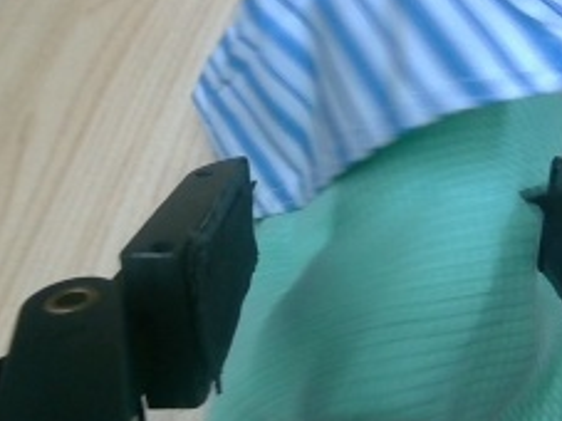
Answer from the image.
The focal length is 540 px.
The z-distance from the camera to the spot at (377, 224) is 10 cm.
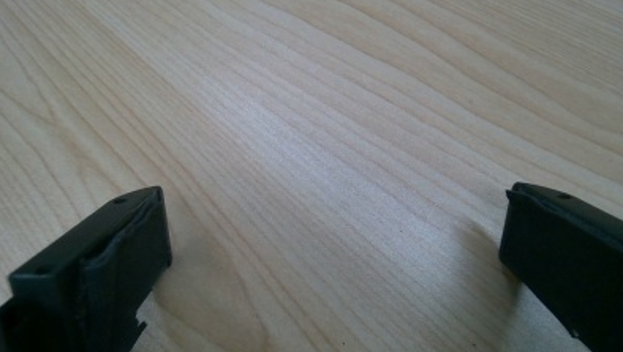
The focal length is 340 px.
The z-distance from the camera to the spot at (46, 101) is 14 cm.
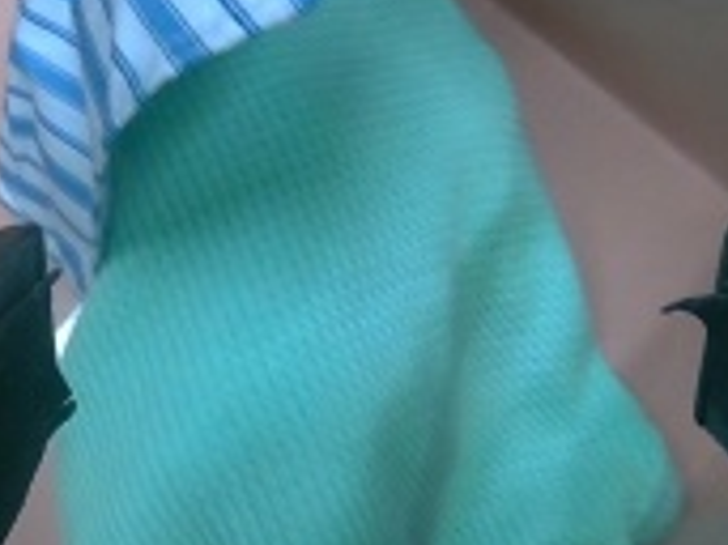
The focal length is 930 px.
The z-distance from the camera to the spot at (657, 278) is 20 cm.
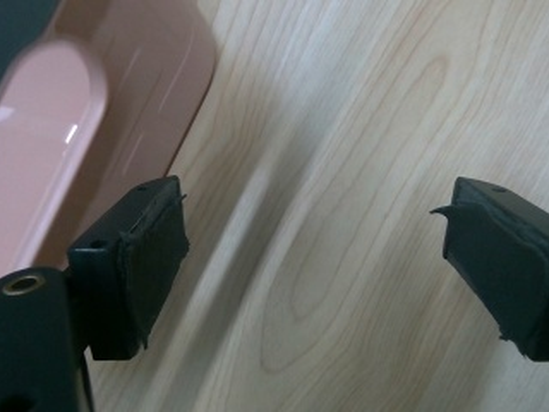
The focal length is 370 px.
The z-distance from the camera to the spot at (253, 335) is 13 cm.
